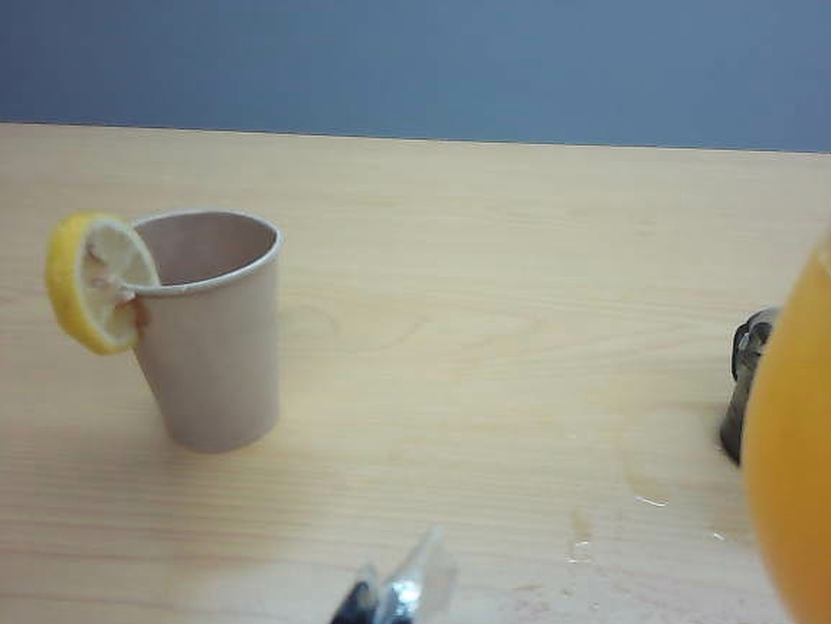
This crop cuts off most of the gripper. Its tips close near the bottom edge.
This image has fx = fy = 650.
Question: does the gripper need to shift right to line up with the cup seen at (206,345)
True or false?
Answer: false

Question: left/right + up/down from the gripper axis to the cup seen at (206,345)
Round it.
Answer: left 9 cm, down 5 cm

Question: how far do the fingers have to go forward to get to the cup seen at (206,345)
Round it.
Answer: about 17 cm

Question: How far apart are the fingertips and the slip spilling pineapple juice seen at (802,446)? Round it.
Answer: about 7 cm

